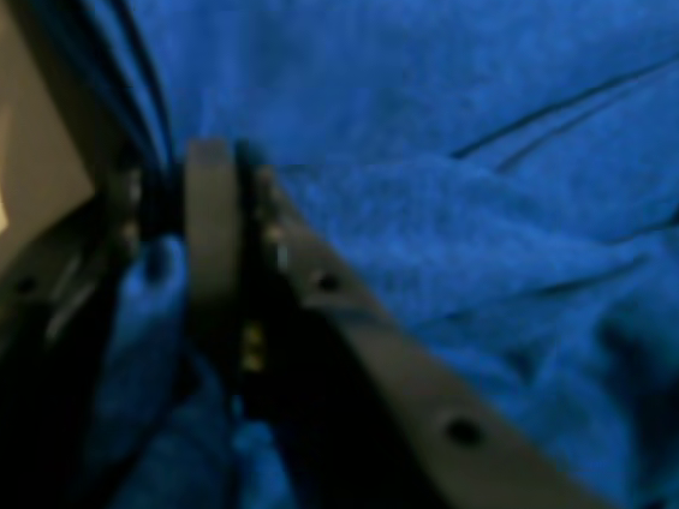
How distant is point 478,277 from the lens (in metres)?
0.149

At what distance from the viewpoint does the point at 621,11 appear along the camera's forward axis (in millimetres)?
188

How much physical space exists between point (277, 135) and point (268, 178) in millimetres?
27

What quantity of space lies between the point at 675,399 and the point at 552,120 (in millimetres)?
74

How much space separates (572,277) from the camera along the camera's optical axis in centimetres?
16.6

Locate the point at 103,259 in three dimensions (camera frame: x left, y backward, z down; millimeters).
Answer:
(33, -88, 1)

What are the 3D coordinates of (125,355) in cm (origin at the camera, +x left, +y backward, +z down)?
(3.0, -8.8, 1.4)

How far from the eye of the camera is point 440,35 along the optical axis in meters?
0.152

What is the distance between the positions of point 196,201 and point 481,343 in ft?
0.258

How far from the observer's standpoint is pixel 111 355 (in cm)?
8.7

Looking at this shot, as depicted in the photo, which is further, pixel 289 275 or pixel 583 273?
pixel 583 273

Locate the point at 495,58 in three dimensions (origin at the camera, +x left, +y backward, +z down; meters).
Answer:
(-0.035, -0.163, -0.046)

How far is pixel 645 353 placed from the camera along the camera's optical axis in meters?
0.181

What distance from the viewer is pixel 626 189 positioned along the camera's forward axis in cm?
18.6

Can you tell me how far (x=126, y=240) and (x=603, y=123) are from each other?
0.134 m

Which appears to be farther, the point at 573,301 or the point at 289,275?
the point at 573,301

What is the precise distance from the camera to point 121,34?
10.8cm

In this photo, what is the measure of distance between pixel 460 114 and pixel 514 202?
23 mm

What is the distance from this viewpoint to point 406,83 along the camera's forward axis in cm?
14.8

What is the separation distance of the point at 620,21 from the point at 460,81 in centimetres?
5.8
